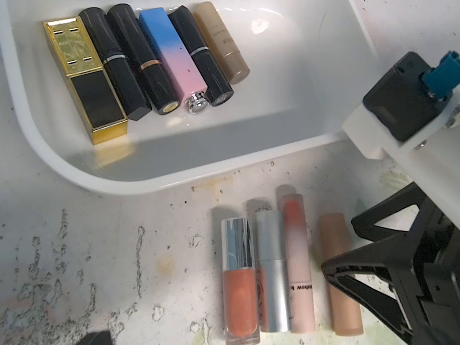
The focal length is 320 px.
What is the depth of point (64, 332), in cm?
18.1
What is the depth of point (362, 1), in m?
0.39
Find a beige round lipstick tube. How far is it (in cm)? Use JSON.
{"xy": [213, 30], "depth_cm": 26.5}
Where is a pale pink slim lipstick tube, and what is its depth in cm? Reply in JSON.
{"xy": [292, 203], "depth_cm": 24.7}
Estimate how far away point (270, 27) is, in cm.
31.0
